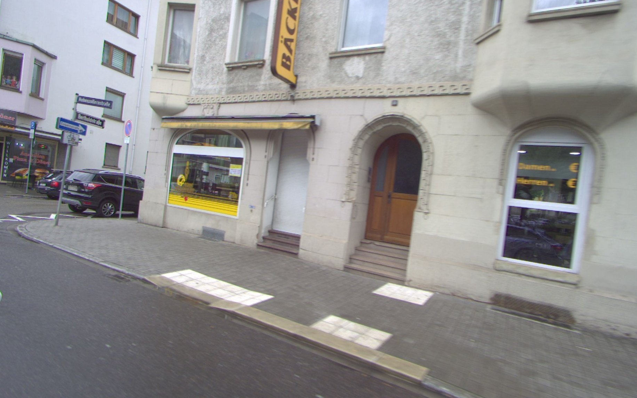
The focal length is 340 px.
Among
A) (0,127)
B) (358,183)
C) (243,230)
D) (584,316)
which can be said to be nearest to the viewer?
(584,316)

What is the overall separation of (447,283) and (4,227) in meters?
10.6

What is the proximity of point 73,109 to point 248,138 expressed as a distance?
19.1 metres

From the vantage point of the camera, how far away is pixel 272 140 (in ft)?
28.4

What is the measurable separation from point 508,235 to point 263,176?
18.4ft

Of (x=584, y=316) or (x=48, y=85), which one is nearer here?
(x=584, y=316)

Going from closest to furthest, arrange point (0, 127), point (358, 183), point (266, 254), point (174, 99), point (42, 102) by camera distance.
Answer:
point (358, 183) < point (266, 254) < point (174, 99) < point (0, 127) < point (42, 102)

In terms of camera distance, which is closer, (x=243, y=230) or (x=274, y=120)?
(x=274, y=120)

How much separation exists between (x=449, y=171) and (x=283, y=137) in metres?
4.49

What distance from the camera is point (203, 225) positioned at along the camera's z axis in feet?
32.0

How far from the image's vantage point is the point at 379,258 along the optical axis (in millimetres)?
7509

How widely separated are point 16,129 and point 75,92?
4536 millimetres

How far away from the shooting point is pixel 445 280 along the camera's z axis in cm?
633

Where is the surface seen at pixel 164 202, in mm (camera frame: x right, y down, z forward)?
(-4739, 101, 10668)

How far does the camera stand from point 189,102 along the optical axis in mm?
10300

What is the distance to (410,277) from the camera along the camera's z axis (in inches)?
260

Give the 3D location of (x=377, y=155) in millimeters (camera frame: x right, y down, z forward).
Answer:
(1406, -988, 8160)

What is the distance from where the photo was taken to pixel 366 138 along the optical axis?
7.46 m

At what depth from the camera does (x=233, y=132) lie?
9363 millimetres

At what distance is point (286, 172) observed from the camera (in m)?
9.11

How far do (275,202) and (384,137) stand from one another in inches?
130

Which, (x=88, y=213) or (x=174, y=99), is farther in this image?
(x=88, y=213)

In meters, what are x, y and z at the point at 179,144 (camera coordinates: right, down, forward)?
(-4.32, -1.62, 10.77)
